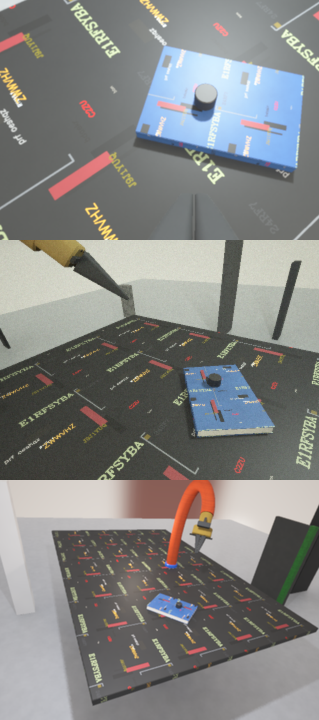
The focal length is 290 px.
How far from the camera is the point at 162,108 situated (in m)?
0.413

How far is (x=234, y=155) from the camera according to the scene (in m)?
0.379

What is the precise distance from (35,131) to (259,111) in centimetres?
31.9

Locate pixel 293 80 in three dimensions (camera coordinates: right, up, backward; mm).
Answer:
(206, 61, -422)

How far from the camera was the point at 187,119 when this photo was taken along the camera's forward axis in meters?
0.403

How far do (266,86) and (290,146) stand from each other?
0.326ft

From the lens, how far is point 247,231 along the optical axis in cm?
35.0

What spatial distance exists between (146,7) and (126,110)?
20.8 centimetres

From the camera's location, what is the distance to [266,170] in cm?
38.3

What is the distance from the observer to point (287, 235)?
0.344 m

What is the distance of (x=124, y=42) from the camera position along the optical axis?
19.44 inches

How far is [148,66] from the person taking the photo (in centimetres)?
47.0

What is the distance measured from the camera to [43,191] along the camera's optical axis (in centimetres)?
39.0

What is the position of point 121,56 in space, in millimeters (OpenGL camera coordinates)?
(-59, 101, -481)

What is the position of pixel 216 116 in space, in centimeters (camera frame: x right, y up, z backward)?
(8.1, 0.5, -40.3)
